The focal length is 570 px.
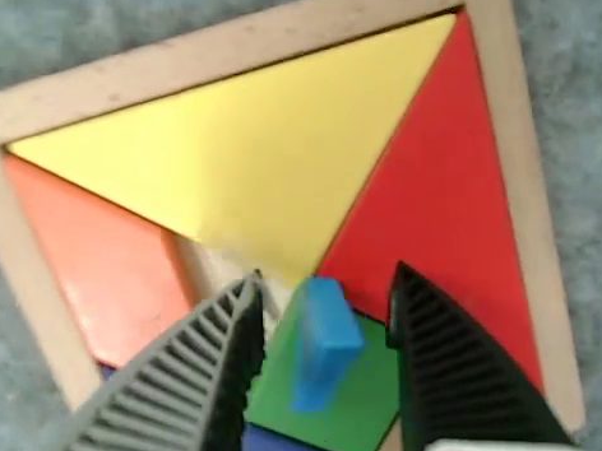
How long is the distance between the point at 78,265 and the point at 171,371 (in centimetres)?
4.4

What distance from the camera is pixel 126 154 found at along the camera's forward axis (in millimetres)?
122

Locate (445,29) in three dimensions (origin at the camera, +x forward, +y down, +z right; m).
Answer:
(0.120, -0.041, 0.031)

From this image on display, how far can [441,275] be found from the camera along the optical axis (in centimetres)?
13.4

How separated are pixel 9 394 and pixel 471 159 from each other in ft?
0.402

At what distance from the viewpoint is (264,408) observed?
0.139 metres

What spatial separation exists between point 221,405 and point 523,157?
0.085 meters

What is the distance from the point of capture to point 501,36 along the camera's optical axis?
0.122 m

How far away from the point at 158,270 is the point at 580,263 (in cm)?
10.4

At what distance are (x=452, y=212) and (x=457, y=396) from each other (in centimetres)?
5.2

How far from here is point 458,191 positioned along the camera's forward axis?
0.129 meters

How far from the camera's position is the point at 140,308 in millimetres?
131

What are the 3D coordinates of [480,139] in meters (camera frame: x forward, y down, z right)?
(0.127, -0.019, 0.040)

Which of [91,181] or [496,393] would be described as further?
[91,181]

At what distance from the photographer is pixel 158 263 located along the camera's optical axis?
0.129 metres

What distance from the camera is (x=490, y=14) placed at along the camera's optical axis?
0.121m

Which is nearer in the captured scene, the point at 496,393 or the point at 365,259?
the point at 496,393

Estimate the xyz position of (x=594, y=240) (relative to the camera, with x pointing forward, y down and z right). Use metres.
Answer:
(0.144, 0.004, 0.075)

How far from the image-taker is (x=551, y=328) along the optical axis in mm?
138

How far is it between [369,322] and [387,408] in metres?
0.024

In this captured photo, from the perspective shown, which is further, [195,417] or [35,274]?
[35,274]
